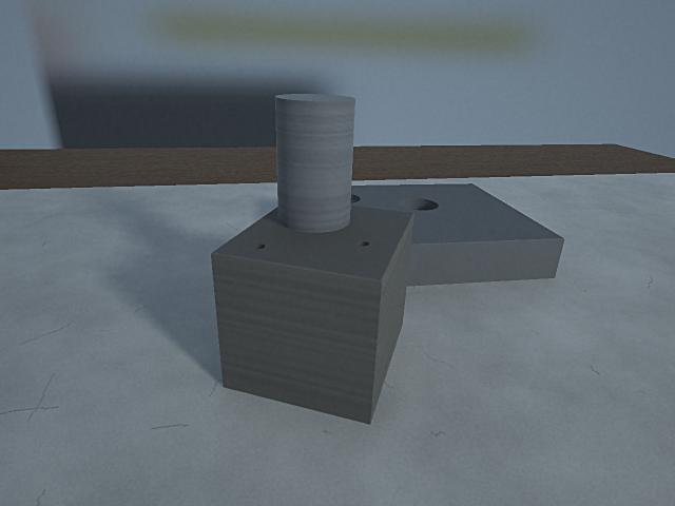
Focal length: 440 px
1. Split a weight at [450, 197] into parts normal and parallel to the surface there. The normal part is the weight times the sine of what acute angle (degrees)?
90
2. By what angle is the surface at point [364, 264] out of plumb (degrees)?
90
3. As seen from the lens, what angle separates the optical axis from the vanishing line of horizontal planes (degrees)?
24
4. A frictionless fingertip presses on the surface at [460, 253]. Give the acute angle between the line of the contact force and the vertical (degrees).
90
